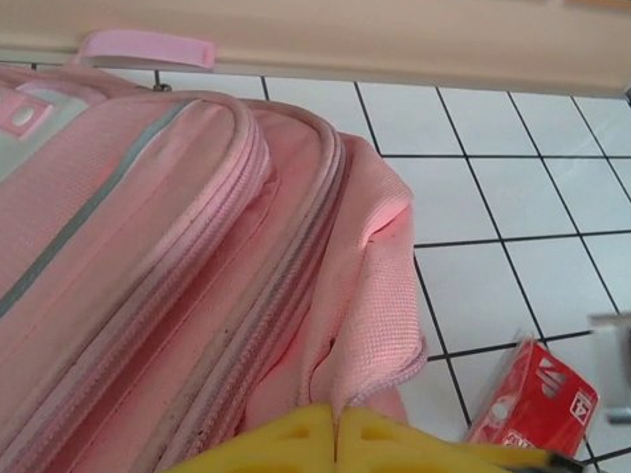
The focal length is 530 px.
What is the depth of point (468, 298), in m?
0.452
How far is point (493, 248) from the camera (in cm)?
49.1
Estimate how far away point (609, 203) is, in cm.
57.5
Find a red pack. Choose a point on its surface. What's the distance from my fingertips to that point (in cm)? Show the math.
Where the fingertips would meet: at (336, 430), depth ≈ 9.4 cm
Red pack: at (537, 403), depth ≈ 41.2 cm
Forward = object depth − fingertip depth = 41.2 − 9.4 = 31.8 cm
Right of the fingertips ≈ 16.3 cm
Down from the fingertips ≈ 9.5 cm
Straight-line distance = √(forward² + right² + down²) = √(31.8² + 16.3² + 9.5²) = 37.0 cm
